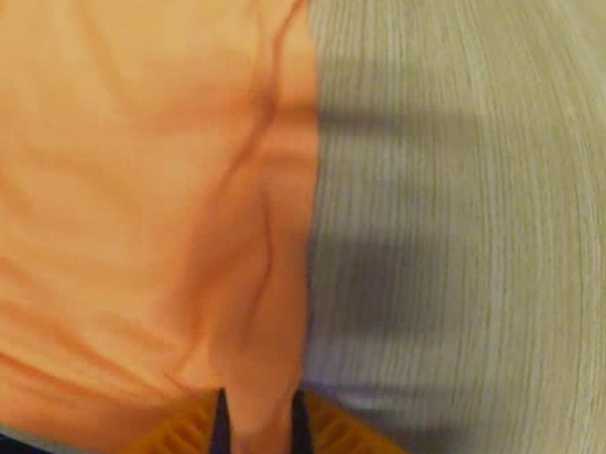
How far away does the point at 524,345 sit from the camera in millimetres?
147

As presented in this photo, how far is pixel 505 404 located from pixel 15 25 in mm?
325

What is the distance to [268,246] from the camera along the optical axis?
15.0cm

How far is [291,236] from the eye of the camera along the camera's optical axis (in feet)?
0.509

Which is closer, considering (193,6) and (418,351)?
(418,351)

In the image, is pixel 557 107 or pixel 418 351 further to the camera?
pixel 557 107

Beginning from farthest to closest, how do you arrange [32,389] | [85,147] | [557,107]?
[557,107] → [85,147] → [32,389]

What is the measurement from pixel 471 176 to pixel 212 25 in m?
0.147

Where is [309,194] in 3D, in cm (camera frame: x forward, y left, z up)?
(16.3, -0.2, 1.4)

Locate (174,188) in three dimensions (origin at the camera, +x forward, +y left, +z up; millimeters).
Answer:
(154, 47, 16)

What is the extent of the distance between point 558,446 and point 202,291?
0.158m

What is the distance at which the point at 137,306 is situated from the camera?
5.39 inches

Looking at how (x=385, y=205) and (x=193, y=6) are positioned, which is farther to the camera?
(x=193, y=6)

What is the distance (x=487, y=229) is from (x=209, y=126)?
0.121 meters

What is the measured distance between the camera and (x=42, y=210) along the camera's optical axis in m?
0.148

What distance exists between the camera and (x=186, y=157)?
16.1 cm

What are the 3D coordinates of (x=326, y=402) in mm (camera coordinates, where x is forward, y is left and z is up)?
(131, -9, -64)

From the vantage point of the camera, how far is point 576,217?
16.9 centimetres

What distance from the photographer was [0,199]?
5.82 inches

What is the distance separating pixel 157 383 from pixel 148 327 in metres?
0.022

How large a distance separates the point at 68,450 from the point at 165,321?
6.9 centimetres

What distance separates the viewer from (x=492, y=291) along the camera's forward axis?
0.155 metres

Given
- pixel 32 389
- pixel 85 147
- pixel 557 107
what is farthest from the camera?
pixel 557 107
